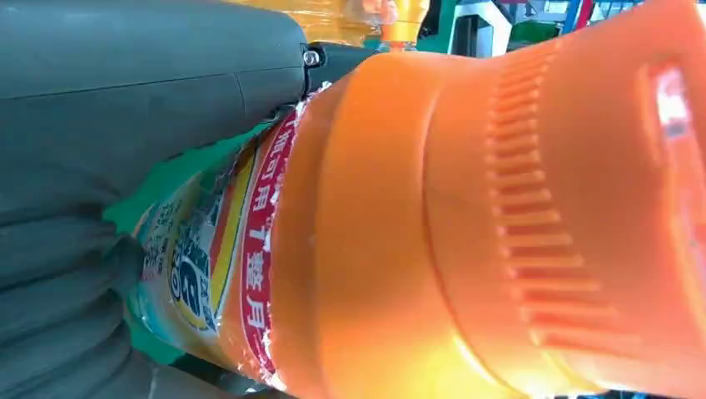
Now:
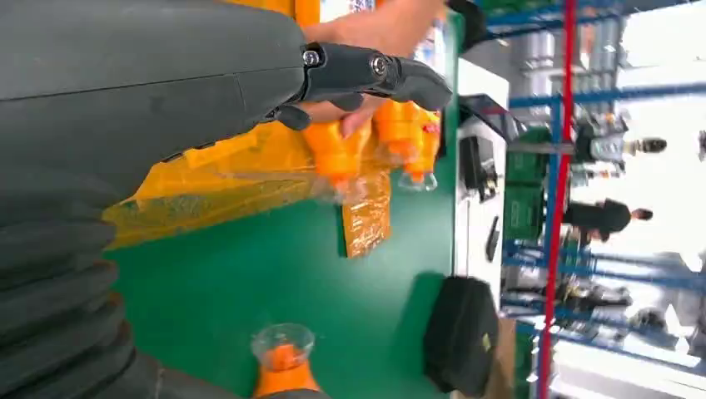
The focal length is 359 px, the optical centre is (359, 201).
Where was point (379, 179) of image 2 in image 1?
hidden
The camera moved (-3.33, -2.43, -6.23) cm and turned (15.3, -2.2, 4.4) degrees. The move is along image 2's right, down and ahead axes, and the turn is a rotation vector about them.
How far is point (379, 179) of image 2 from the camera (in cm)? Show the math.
Match in image 1: hidden, so can't triangulate
Estimated depth ≈ 54.3 cm
